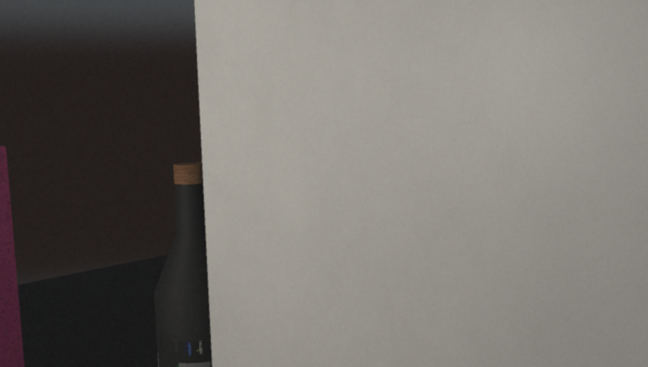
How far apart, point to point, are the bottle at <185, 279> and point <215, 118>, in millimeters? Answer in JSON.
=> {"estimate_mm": 168}
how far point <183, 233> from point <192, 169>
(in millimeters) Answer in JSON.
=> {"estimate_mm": 58}
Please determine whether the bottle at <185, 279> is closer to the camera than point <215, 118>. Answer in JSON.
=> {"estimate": false}
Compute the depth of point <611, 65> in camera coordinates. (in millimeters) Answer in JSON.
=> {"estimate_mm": 241}
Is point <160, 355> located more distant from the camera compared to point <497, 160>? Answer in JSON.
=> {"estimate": true}
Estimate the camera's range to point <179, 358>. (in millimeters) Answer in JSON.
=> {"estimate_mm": 558}
